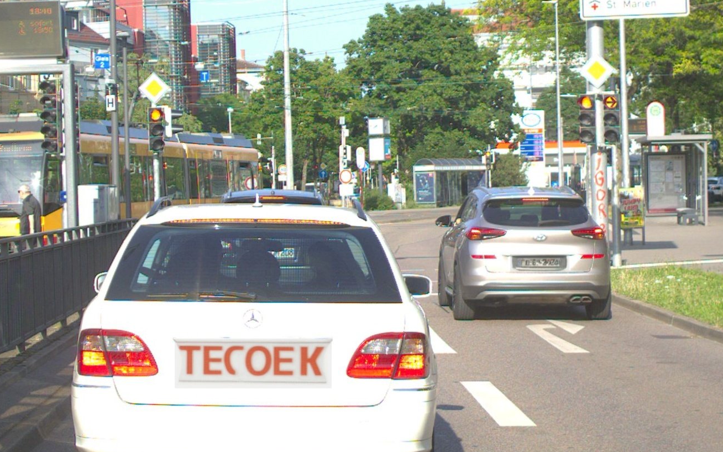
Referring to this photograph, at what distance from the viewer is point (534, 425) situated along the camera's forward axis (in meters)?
12.8

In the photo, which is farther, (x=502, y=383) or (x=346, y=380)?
(x=502, y=383)

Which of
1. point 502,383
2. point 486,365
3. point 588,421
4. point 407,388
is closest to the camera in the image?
point 407,388

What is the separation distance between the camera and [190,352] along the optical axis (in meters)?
8.32

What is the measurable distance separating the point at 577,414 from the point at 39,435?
413 cm

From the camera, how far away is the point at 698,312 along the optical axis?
22.7 m

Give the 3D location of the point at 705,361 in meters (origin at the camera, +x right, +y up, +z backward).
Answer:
(3.22, -1.26, -17.86)

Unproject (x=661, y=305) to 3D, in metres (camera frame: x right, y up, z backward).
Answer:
(3.83, -1.00, -24.26)

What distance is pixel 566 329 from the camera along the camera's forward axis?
2187cm

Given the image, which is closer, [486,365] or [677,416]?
[677,416]

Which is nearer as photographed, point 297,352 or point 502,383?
point 297,352

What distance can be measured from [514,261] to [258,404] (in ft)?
46.6

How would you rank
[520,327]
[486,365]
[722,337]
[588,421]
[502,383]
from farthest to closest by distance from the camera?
1. [520,327]
2. [722,337]
3. [486,365]
4. [502,383]
5. [588,421]

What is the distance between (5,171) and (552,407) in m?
34.1

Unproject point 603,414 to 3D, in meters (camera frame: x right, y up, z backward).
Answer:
(1.71, -1.33, -13.45)

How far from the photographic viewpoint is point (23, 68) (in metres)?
20.3

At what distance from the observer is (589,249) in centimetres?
2248

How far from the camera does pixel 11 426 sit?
37.6 feet

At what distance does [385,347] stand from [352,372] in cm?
18

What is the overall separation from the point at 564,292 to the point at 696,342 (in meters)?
2.67

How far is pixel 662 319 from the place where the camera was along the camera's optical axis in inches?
931

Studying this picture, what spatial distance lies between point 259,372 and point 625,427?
4.89 m

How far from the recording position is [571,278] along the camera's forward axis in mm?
22476
